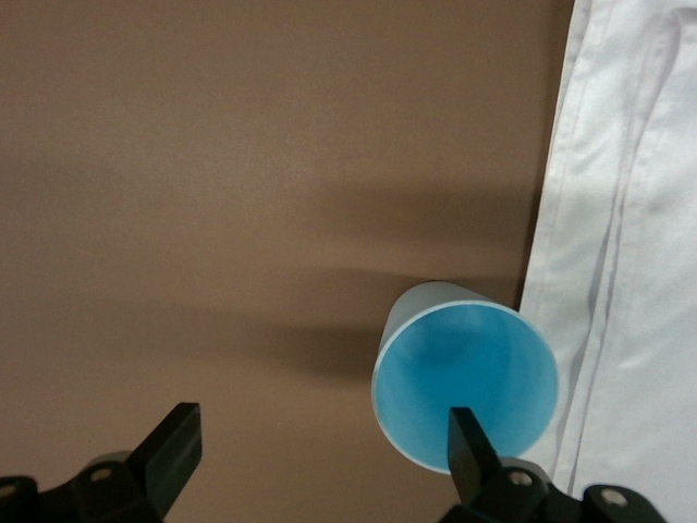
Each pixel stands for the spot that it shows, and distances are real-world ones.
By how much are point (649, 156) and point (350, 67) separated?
0.559 ft

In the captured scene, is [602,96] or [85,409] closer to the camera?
[602,96]

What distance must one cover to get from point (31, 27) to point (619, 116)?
325mm

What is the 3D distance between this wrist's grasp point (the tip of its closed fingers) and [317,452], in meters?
0.121

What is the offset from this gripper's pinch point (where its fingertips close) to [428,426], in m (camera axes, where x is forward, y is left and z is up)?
(0.040, -0.047, -0.015)

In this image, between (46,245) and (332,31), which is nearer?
(332,31)

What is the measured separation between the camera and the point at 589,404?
255 millimetres

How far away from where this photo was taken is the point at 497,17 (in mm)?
222

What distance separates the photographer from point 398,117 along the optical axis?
23.3 centimetres

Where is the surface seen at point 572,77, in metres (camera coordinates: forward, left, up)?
(0.223, -0.117, 0.100)

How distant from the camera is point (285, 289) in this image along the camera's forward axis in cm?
25.2

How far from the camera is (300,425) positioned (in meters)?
0.267

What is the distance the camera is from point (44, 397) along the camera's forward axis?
27.0 centimetres

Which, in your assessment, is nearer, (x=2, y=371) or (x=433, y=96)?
(x=433, y=96)

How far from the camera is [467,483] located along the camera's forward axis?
123mm

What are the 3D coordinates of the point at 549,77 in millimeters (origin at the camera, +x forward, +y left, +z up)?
(226, -107, 102)

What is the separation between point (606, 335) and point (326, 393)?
0.561 ft

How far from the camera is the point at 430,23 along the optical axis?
0.224 metres

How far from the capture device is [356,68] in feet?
0.752

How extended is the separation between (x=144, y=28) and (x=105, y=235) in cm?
11.9

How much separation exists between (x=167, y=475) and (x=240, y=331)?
0.448 ft

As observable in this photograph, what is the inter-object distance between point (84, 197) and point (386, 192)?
17.7 cm

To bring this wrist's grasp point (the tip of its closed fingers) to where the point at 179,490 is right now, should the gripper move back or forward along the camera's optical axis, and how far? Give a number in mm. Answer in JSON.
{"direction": "back", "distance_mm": 31}

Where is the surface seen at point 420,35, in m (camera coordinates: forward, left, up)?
(0.225, -0.037, 0.124)

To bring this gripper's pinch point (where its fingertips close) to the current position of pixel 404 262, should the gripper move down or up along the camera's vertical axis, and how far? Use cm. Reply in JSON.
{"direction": "up", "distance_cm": 6.5}
